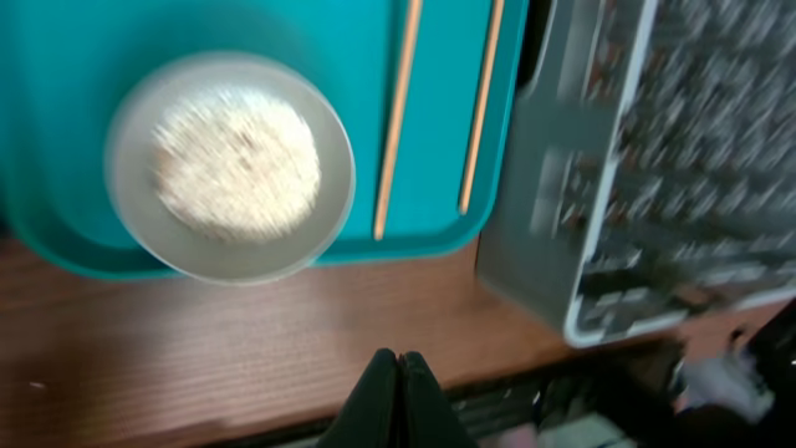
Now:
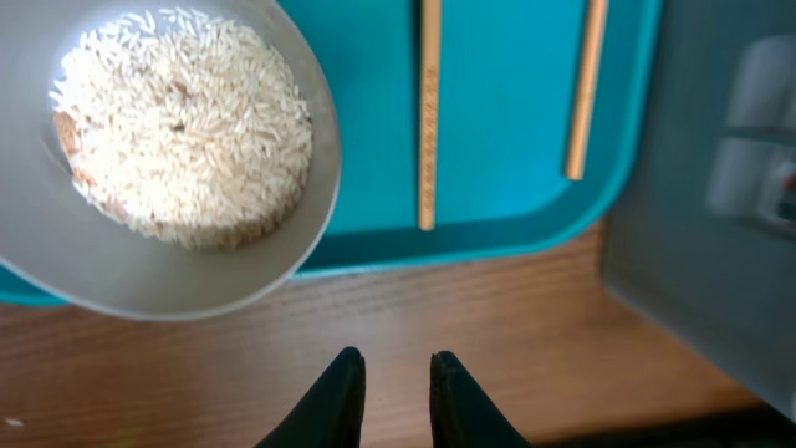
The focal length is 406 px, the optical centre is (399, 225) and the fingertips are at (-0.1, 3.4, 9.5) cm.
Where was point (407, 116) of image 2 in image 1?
[373, 170]
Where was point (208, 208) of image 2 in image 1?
[253, 217]
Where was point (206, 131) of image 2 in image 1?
[262, 168]
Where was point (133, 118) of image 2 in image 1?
[215, 157]
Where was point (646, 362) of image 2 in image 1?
[500, 332]
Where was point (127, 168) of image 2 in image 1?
[205, 189]
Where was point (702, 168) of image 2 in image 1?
[527, 211]
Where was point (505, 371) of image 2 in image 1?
[416, 338]
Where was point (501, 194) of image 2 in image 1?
[422, 220]
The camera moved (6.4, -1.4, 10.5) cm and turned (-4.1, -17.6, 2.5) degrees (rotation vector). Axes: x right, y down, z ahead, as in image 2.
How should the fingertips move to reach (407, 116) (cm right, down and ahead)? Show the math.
Same point in image 1: (373, 170)
Lens distortion: small
Without the rotation = (373, 170) rotated by (4.1, 17.6, -2.5) degrees = (497, 136)
Shift in x = 497 − 407 = 90 px
Pixels from centre = 497 − 399 = 98 px
Depth = (focal length × move right − pixels from centre × move ahead) ÷ shift = (406 × 6.4 − 98 × 10.5) ÷ 90 = (2598.4 − 1029) ÷ 90 = 1569.4 ÷ 90 = 17.4 cm
Right of the camera = (x − centre x) × depth ÷ focal length = (407 − 399) × 17.4 ÷ 406 = 0.3 cm
Down from the camera = (y − centre y) × depth ÷ focal length = (116 − 225) × 17.4 ÷ 406 = -4.7 cm
From the fingertips = (right, down, depth) − fingertips = (0.3, -4.7, 17.4) − (-0.1, 3.4, 9.5) = (0.4, -8.1, 7.9) cm
Between the fingers? no
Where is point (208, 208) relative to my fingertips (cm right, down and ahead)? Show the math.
Same point in image 1: (253, 217)
Lens distortion: small
Without the rotation = (253, 217) rotated by (4.1, 17.6, -2.5) degrees = (382, 192)
Shift in x = 382 − 208 = 174 px
Pixels from centre = 382 − 399 = -17 px
Depth = (focal length × move right − pixels from centre × move ahead) ÷ shift = (406 × 6.4 − (-17) × 10.5) ÷ 174 = (2598.4 − (-178.5)) ÷ 174 = 2776.9 ÷ 174 = 16.0 cm
Right of the camera = (x − centre x) × depth ÷ focal length = (208 − 399) × 16.0 ÷ 406 = -7.5 cm
Down from the camera = (y − centre y) × depth ÷ focal length = (208 − 225) × 16.0 ÷ 406 = -0.7 cm
From the fingertips = (right, down, depth) − fingertips = (-7.5, -0.7, 16.0) − (-0.1, 3.4, 9.5) = (-7.4, -4.1, 6.5) cm
Between the fingers? no
